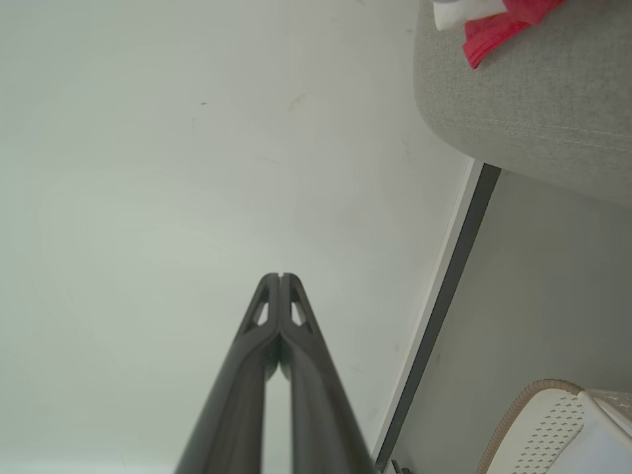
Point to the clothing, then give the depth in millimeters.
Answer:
(489,29), 221 millimeters

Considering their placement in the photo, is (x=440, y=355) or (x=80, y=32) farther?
(x=440, y=355)

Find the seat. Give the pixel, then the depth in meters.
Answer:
(575,105), 0.187 meters

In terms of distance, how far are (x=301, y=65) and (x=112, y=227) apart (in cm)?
47.0

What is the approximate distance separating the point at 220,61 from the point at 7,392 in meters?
0.958

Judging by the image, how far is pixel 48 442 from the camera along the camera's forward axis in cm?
78.1

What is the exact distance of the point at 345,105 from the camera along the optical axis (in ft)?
1.948

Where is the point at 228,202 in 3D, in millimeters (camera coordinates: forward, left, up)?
(624, 176, 68)

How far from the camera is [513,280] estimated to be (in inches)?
25.34

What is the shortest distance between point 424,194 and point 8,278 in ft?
2.928

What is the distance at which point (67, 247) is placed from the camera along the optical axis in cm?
60.3

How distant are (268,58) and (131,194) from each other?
350 millimetres

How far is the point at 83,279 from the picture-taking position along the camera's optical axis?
2.076 ft

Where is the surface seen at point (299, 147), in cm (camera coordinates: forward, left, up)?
(60.8, 3.4, 16.5)

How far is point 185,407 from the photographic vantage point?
0.802 metres

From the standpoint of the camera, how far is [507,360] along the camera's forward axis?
24.80 inches

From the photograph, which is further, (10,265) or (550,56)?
(10,265)

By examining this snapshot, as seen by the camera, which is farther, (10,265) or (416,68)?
(10,265)

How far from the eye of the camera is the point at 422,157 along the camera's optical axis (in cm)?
65.0
